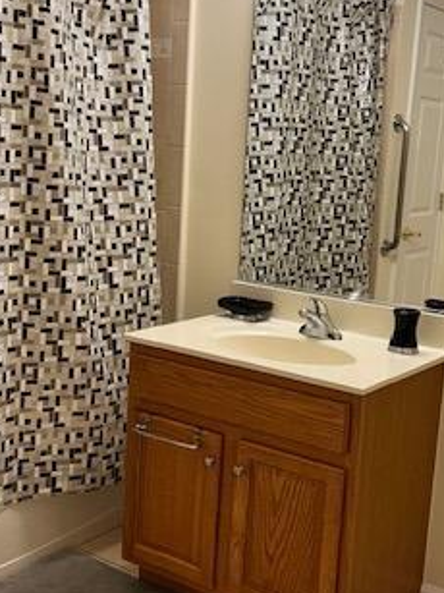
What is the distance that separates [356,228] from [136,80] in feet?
2.71

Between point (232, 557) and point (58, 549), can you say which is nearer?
point (232, 557)

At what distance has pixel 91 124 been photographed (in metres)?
2.66

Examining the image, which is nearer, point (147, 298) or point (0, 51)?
point (0, 51)

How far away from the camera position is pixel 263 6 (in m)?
2.69

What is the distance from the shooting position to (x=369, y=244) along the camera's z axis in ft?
8.38

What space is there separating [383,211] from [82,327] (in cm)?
96

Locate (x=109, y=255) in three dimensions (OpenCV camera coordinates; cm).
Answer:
(-35, -13, 273)

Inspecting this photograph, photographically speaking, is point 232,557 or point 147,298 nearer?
point 232,557

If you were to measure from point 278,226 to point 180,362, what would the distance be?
2.01 ft

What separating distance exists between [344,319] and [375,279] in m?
0.16

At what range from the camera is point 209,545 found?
2381mm

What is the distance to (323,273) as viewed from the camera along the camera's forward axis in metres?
2.67

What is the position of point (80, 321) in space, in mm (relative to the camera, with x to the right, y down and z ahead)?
(-427, 77, 2629)

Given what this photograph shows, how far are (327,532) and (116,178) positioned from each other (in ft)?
4.16

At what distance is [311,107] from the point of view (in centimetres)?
266

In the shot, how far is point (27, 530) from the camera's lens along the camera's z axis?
273 centimetres

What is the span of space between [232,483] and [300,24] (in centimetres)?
138

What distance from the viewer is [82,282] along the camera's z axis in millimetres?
2617

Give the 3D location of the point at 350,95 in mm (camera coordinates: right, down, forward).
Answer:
(377, -588, 2573)

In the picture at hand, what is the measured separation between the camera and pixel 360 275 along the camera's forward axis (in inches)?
102
